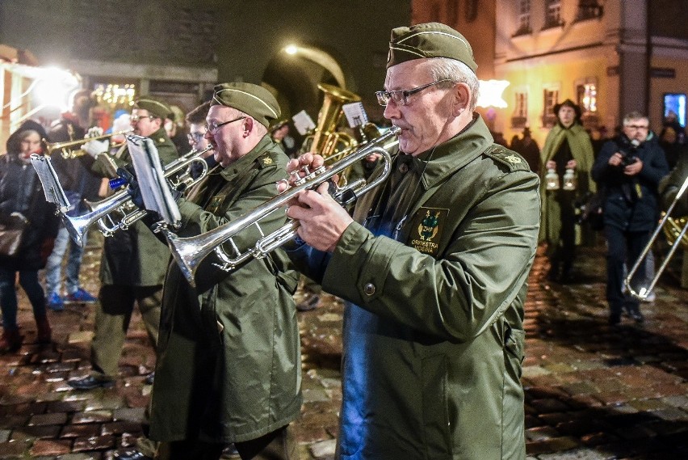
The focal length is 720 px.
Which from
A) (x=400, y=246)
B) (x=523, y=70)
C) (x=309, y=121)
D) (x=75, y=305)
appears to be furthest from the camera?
(x=523, y=70)

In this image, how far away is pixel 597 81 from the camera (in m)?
26.7

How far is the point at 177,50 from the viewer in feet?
51.1

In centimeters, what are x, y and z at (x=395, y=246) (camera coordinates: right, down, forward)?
(14, 4, 196)

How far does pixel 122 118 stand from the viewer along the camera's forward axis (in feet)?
27.6

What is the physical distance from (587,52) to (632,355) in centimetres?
2329

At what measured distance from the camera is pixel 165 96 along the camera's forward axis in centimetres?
1579

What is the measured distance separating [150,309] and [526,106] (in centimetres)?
2835

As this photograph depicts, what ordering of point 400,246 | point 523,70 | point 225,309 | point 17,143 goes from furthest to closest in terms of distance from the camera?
point 523,70 → point 17,143 → point 225,309 → point 400,246

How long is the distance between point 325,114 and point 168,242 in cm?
603

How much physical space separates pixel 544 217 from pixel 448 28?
326 inches

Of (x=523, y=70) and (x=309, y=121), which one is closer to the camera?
(x=309, y=121)

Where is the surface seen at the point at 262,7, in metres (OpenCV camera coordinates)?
(-1.79, -4.90, 15.88)

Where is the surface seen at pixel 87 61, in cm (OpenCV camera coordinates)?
(-535, -351, 1502)

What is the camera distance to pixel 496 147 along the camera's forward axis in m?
2.28

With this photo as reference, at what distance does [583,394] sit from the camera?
17.9 feet

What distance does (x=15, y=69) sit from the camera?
37.3ft

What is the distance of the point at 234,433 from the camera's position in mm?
3367

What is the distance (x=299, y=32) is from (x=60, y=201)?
13085 millimetres

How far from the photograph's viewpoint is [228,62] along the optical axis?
15.8m

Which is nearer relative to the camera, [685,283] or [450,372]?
[450,372]

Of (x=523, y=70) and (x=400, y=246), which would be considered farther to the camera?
(x=523, y=70)

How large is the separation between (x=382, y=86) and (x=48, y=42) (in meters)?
7.04
